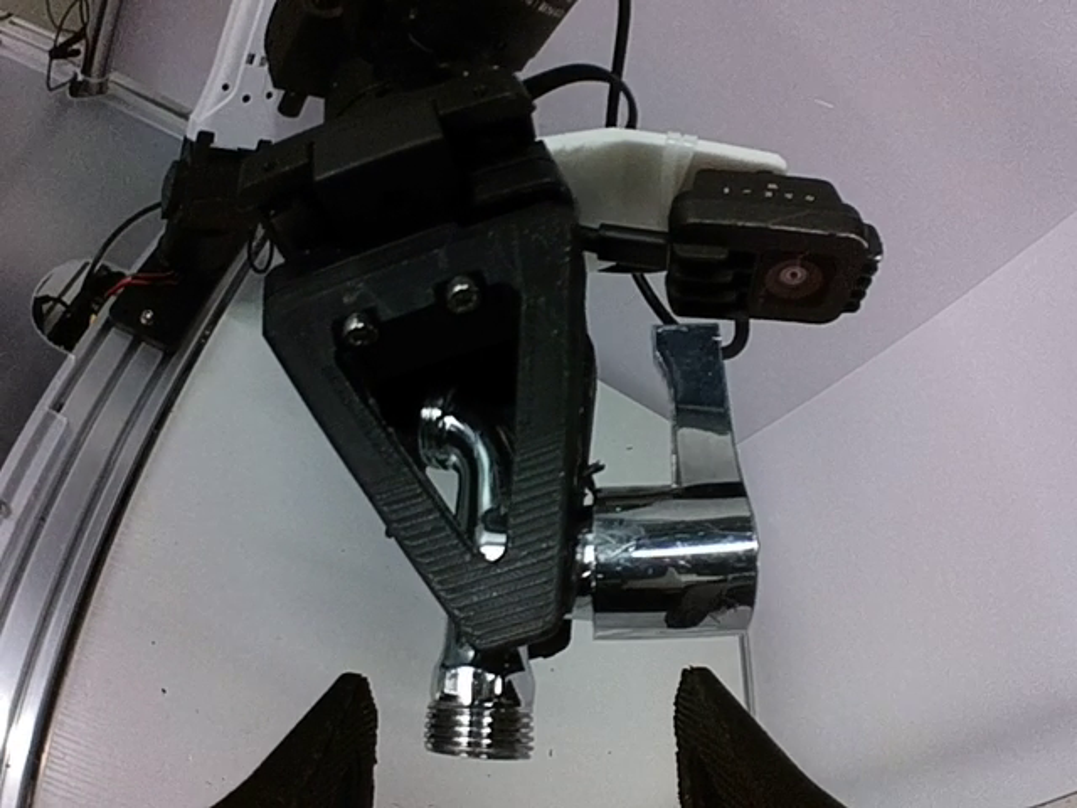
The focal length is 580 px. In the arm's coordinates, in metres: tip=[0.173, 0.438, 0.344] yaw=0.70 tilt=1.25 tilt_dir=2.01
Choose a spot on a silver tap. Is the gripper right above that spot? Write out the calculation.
Silver tap: at (675, 564)
Going straight down, the gripper lands at: (538, 695)
Offset right in the image ≈ 0.008 m
Offset up in the image ≈ 0.018 m
Image right, in the arm's axes = (cos(yaw), sin(yaw)) = (cos(0.70), sin(0.70)) = (0.765, 0.644)
Image up, in the arm's axes = (-sin(yaw), cos(yaw)) = (-0.644, 0.765)
Move = offset right * image right + offset up * image up = 0.008 * (0.765, 0.644) + 0.018 * (-0.644, 0.765) = (-0.005, 0.019) m
Goal = tip + move = (0.173, 0.438) + (-0.005, 0.019) = (0.168, 0.457) m
Length of the move = sqrt((-0.005)^2 + 0.019^2) = 0.01965 m
Lined up (within 0.02 m)? 0.01965 < 0.02, so yes
